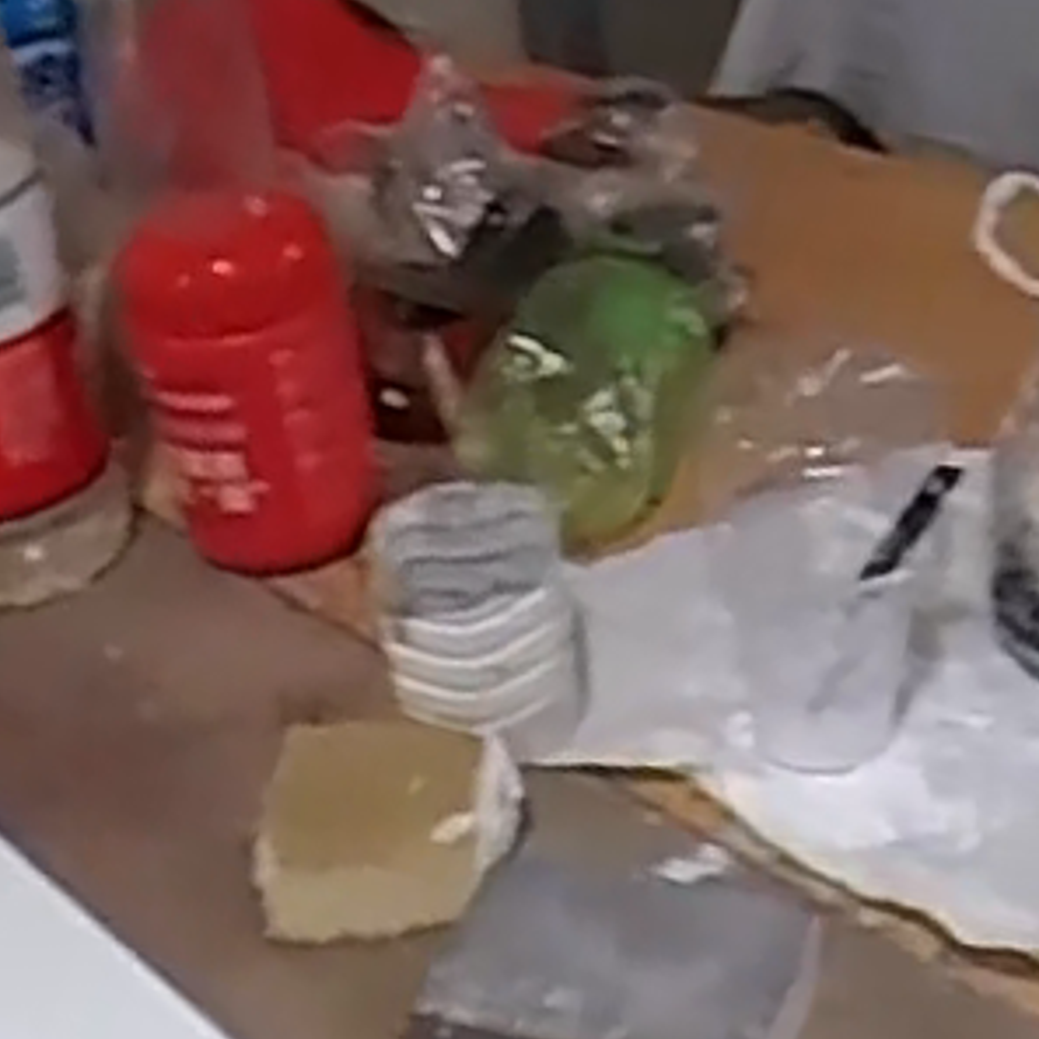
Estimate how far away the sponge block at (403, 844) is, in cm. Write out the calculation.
Opposite edges: (254, 829), (517, 829)
Real size ≈ 8.1 cm
Size in pixels = 517 - 254 = 263 px
Focal length ≈ 2020 px
Distance = focal length × real size / size in pixels = 2020 × 8.1 / 263 = 62.2 cm
